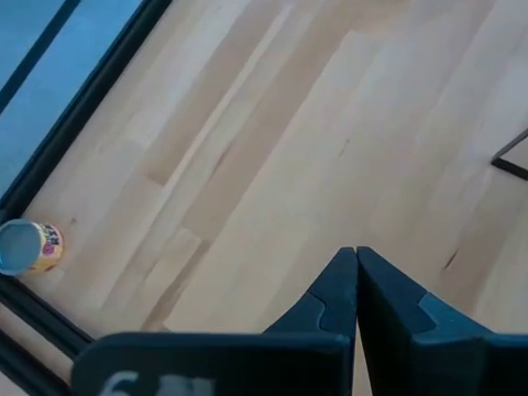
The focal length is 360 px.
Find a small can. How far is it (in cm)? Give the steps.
Pixel: (25, 248)
Opposite edges: (26, 220), (26, 271)
Size in the image = 271 - 220 = 51 px
Real size: about 5.9 cm
Distance from the camera = focal length * real size / size in the image = 360 * 5.9 / 51 = 41.6 cm
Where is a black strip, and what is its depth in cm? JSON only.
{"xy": [33, 377], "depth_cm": 39.0}
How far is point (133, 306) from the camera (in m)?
0.414
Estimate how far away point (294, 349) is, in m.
0.035
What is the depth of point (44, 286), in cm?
43.1
